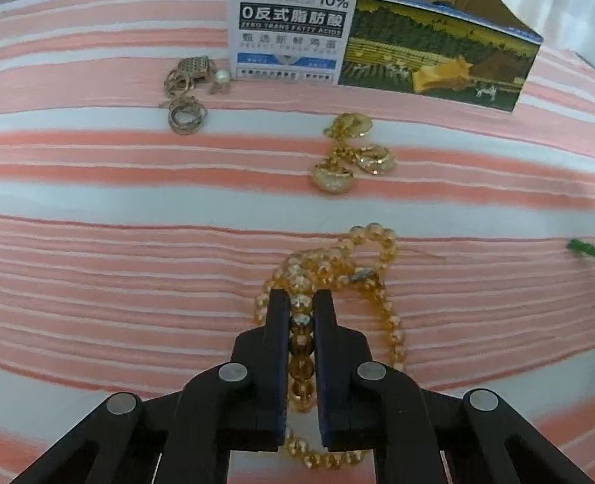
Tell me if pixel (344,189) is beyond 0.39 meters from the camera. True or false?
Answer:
false
